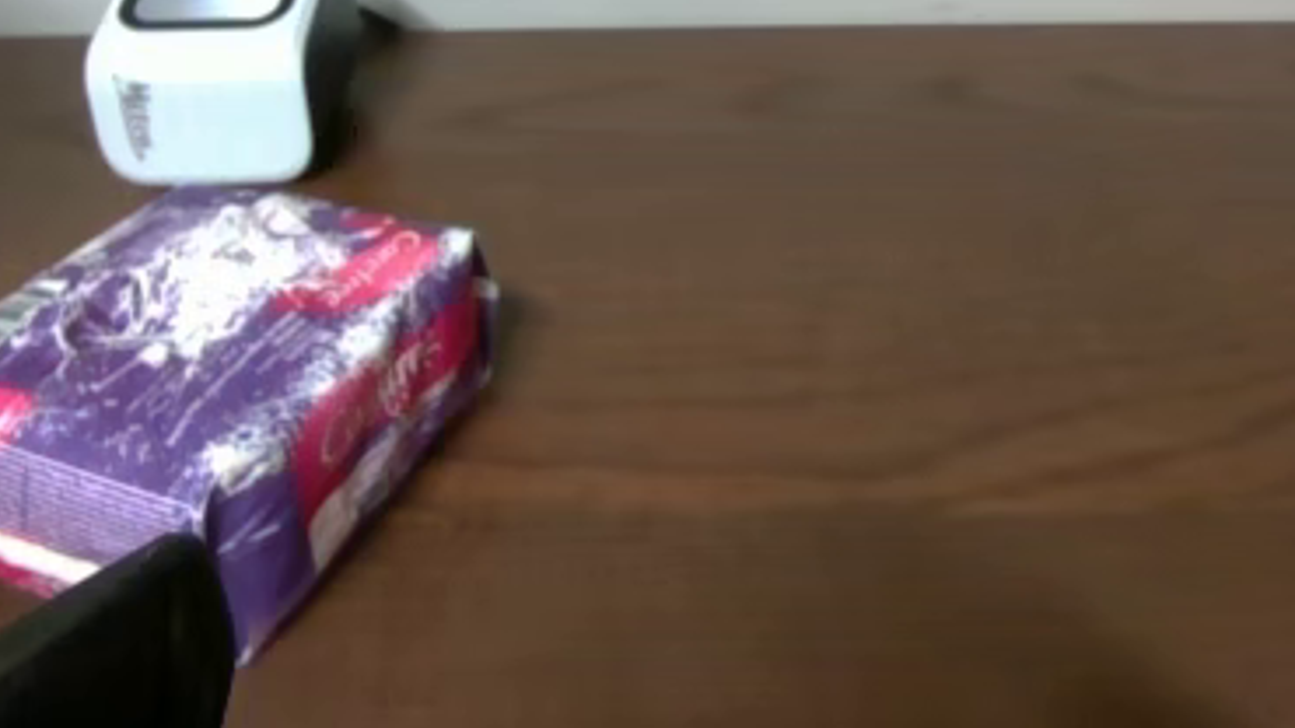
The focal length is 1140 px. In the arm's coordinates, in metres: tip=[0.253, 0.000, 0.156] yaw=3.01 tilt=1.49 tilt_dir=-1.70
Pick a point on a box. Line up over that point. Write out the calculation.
Box: at (208, 386)
Spot straight below the gripper: below the image
Offset right in the image: about -0.139 m
Offset up in the image: about 0.154 m
Image right, in the arm's axes = (cos(yaw), sin(yaw)) = (cos(3.01), sin(3.01)) = (-0.991, 0.131)
Image up, in the arm's axes = (-sin(yaw), cos(yaw)) = (-0.131, -0.991)
Move = offset right * image right + offset up * image up = -0.139 * (-0.991, 0.131) + 0.154 * (-0.131, -0.991) = (0.118, -0.171) m
New position = tip + move = (0.253, 0.000) + (0.118, -0.171) = (0.371, -0.171) m
Distance to move = sqrt(0.118^2 + (-0.171)^2) = 0.208 m
Lined up already (within 0.02 m)? 0.208 >= 0.02, so no
